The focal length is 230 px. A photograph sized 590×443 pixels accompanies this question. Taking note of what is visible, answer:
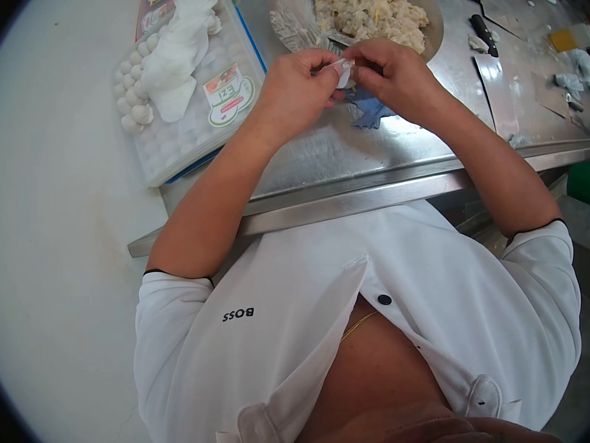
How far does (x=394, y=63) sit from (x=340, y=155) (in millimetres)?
237

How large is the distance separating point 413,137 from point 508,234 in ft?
0.825

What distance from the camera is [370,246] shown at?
20.6cm

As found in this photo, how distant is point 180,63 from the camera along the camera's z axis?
27.2 centimetres

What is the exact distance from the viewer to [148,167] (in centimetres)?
37.1

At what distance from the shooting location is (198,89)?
0.315m

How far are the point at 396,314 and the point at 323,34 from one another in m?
0.447

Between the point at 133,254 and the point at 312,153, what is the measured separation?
15.79 inches

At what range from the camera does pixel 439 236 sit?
0.655ft

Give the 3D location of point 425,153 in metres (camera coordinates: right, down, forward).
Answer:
(0.250, -0.130, 0.369)

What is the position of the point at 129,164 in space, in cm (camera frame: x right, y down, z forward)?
(-33.0, -10.9, 35.2)

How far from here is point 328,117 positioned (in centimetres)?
37.8

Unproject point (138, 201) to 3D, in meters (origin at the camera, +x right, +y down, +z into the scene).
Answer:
(-0.312, -0.037, 0.372)

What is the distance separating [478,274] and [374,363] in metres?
0.123

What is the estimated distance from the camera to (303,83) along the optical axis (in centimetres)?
18.0

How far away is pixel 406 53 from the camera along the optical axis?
15.1cm

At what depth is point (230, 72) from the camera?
29.5cm
